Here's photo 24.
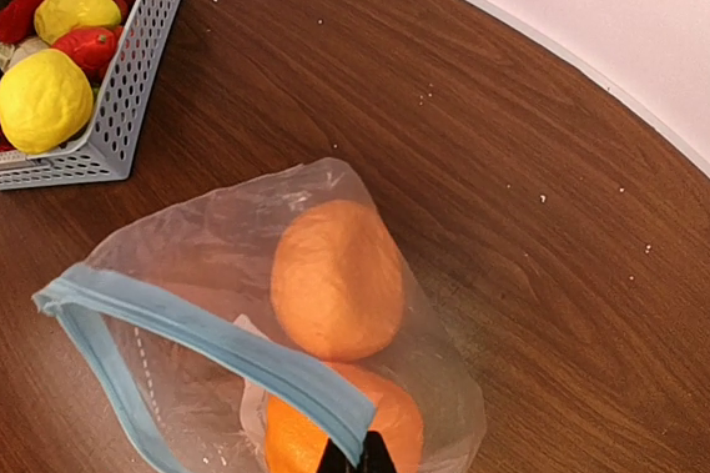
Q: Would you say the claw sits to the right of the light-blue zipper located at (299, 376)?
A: Yep.
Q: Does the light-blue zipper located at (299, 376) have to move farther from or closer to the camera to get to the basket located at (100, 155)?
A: Farther.
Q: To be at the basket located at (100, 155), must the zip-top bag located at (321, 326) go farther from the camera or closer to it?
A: Farther.
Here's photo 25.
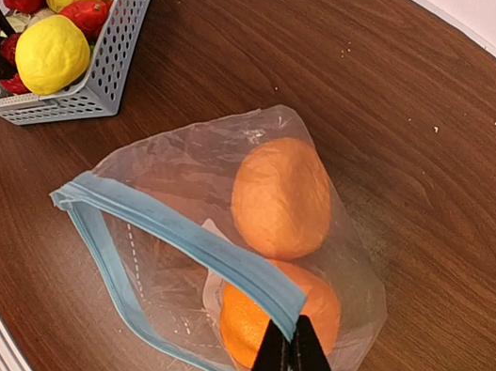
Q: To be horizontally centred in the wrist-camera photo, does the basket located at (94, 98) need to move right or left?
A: Right.
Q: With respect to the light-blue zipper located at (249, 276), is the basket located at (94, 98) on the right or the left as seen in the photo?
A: Left.
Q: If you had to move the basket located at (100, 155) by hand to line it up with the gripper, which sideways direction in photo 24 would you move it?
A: Right.
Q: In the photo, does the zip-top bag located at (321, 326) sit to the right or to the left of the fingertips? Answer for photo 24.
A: Left.
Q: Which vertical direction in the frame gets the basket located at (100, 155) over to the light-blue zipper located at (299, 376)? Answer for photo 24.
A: Down.
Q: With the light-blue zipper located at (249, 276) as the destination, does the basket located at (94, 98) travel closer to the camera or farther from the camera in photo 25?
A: Closer.
